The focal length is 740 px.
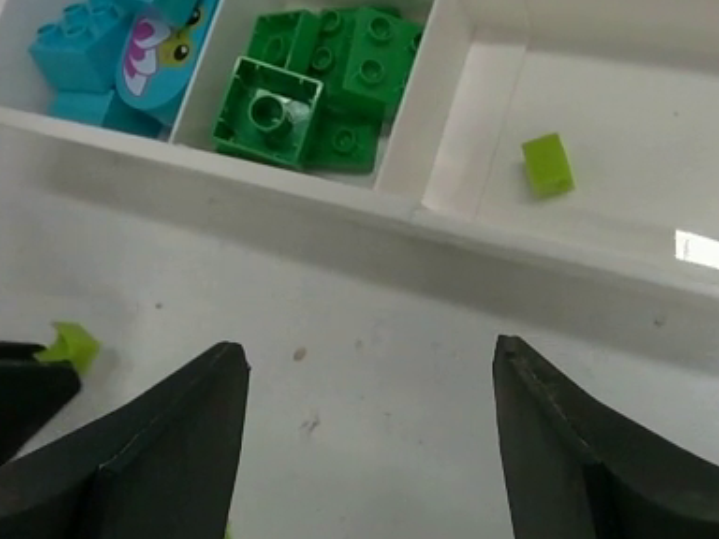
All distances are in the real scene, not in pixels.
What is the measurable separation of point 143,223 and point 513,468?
0.24m

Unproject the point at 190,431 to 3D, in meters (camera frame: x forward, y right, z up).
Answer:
(0.110, -0.025, -0.024)

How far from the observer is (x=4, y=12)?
29.5 centimetres

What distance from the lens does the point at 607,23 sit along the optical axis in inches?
9.50

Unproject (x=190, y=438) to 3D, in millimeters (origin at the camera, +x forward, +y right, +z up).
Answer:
(110, -25, -25)

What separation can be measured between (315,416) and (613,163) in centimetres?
13.9

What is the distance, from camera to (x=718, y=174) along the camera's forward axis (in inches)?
9.13

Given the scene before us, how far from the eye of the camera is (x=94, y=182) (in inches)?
13.39

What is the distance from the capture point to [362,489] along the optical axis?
261mm

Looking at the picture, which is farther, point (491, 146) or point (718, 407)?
point (491, 146)

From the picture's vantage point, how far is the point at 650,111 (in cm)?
24.5

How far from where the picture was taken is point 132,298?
12.54 inches

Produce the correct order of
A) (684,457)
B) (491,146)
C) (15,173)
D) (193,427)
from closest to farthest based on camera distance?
1. (684,457)
2. (193,427)
3. (491,146)
4. (15,173)

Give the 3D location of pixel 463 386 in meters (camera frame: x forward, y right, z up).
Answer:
(0.254, 0.036, -0.040)

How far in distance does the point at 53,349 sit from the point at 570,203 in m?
0.20

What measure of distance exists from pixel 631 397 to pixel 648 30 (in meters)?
0.12

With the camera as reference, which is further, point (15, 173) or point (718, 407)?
point (15, 173)

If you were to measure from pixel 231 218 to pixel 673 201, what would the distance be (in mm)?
170

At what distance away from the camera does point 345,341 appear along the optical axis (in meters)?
0.28

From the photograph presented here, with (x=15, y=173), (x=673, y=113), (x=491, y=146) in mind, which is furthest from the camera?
(x=15, y=173)

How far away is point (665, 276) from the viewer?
179 mm

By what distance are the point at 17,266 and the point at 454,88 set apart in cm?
21.8
